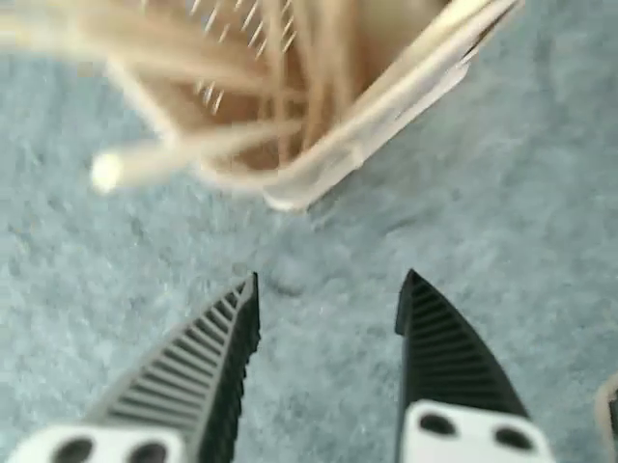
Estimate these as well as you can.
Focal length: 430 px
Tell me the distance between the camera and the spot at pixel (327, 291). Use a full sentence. In this image, the depth of the spot at pixel (327, 291) is roughly 243 mm.
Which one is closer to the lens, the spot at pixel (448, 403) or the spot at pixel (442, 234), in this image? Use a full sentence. Comparing the spot at pixel (448, 403) and the spot at pixel (442, 234), the smaller distance from the camera belongs to the spot at pixel (448, 403).
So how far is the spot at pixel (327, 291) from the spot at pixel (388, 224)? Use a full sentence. Between the spot at pixel (327, 291) and the spot at pixel (388, 224), the distance is 50 mm.
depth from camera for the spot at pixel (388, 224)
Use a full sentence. The camera sees the spot at pixel (388, 224) at a depth of 238 mm.
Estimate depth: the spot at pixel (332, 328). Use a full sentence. Seen from the camera, the spot at pixel (332, 328) lies at a depth of 243 mm.
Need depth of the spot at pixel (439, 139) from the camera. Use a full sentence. In camera coordinates, the spot at pixel (439, 139) has a depth of 234 mm.
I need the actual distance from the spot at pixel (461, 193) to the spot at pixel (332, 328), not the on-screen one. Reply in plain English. Straight-line distance, the spot at pixel (461, 193) to the spot at pixel (332, 328): 102 mm.
